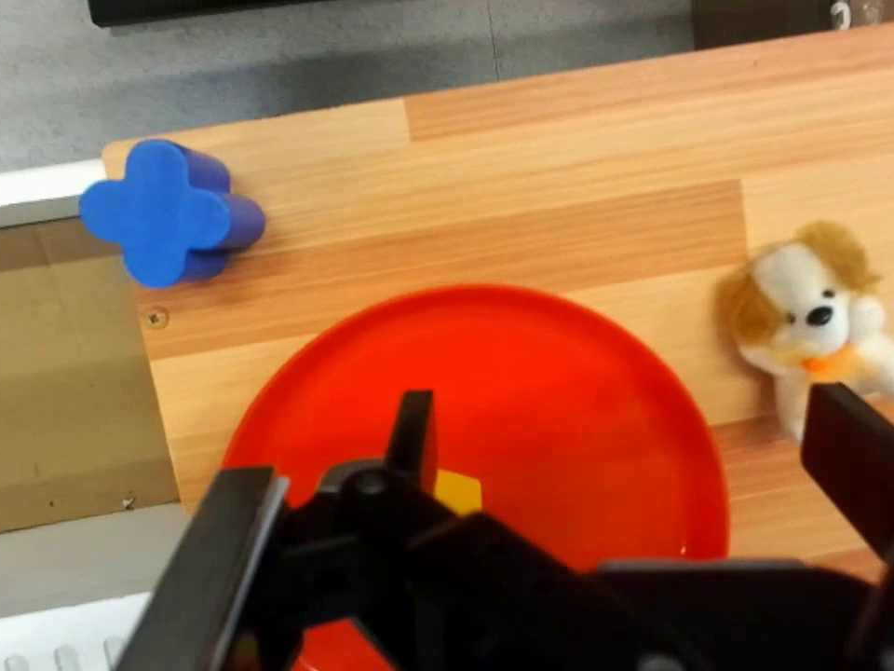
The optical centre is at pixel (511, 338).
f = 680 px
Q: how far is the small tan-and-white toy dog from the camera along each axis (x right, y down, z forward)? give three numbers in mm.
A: (97, -9, 225)
